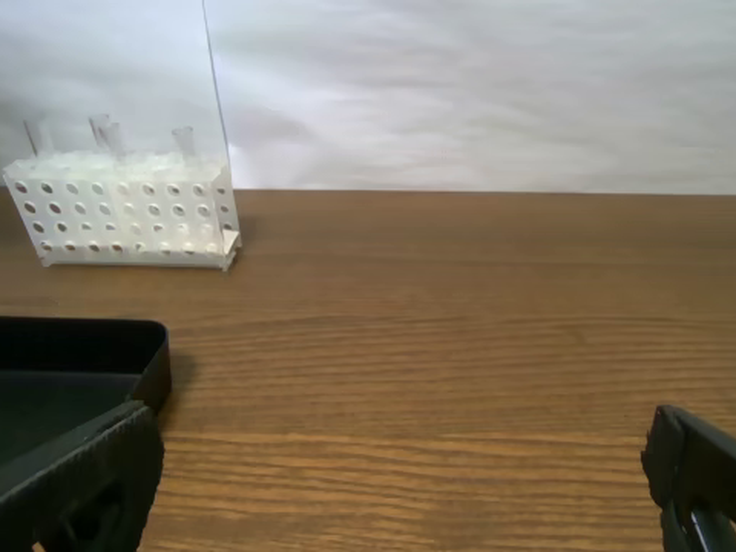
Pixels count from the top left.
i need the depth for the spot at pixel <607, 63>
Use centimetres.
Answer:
Approximately 53.0 cm.
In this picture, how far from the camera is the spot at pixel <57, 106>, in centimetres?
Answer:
I'd estimate 59.9 cm.
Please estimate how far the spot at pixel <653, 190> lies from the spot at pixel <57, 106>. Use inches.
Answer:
Roughly 28.4 in in a straight line.
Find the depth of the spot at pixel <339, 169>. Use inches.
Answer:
Maybe 24.4 in.
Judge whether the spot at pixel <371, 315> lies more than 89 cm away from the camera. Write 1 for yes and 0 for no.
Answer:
0
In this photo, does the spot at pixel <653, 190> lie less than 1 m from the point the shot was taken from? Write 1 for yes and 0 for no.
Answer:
1
